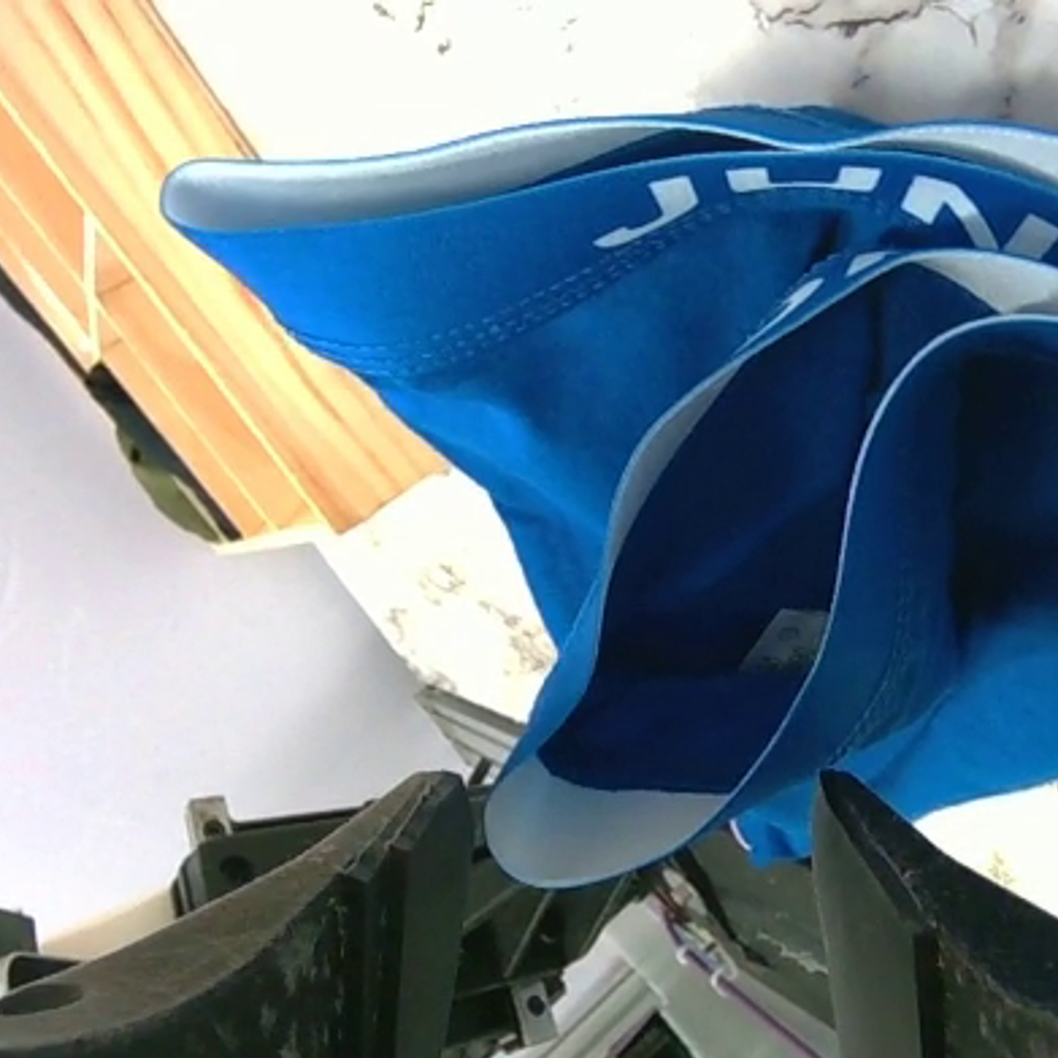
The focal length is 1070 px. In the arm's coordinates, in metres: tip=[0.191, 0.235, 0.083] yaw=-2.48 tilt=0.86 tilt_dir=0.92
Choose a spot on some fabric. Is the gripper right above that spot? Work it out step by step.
Fabric: pixel (953, 461)
Where the gripper would land: (969, 519)
Gap right in the image: about 0.002 m
Gap up in the image: about 0.029 m
Image right, in the arm's axes = (cos(yaw), sin(yaw)) = (cos(-2.48), sin(-2.48)) = (-0.789, -0.614)
Image up, in the arm's axes = (-sin(yaw), cos(yaw)) = (0.614, -0.789)
Move = gap right * image right + gap up * image up = 0.002 * (-0.789, -0.614) + 0.029 * (0.614, -0.789) = (0.016, -0.024) m
Target = tip + move = (0.191, 0.235) + (0.016, -0.024) = (0.207, 0.211) m
Distance to move = sqrt(0.016^2 + (-0.024)^2) = 0.029 m
Lined up (within 0.02 m)? 0.029 >= 0.02, so no
